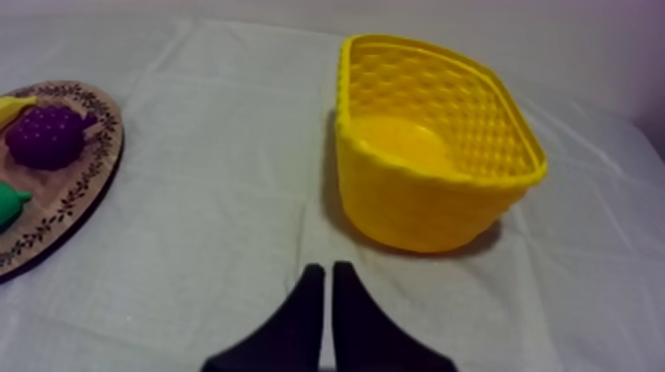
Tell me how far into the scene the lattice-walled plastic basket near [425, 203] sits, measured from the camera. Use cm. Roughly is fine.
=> around 27 cm
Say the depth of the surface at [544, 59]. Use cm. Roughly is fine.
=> around 60 cm
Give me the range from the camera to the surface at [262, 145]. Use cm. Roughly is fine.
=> around 38 cm
